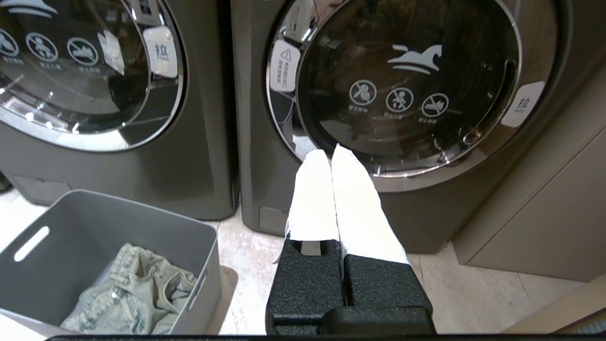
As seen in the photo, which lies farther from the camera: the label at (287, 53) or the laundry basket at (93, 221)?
laundry basket

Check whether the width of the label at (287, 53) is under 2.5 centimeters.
no

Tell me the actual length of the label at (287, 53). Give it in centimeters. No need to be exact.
9

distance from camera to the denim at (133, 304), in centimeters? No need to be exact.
72

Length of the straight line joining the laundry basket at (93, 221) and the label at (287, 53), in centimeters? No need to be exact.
62

